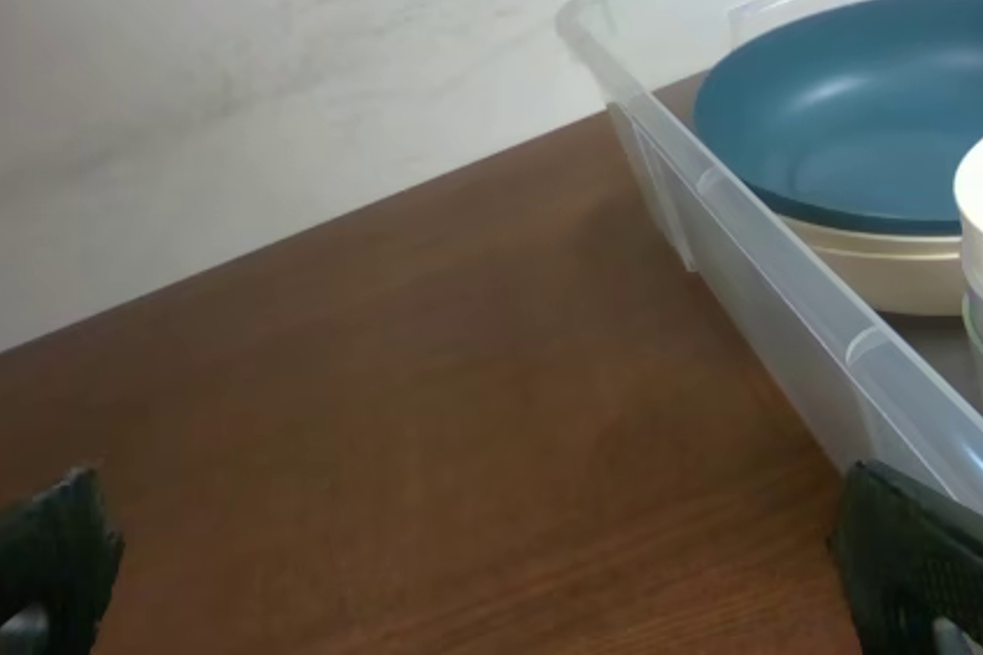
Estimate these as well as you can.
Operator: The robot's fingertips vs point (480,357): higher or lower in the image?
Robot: In the image, the robot's fingertips appear lower than point (480,357).
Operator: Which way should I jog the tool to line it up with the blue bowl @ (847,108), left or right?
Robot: Right for the blue bowl @ (847,108).
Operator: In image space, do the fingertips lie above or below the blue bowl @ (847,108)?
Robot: In the image, the fingertips are below the blue bowl @ (847,108).
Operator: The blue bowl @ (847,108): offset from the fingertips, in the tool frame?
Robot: Move 0.195m to the right, 0.042m down and 0.321m forward.
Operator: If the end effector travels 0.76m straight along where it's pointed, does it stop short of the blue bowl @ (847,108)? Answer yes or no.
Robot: no
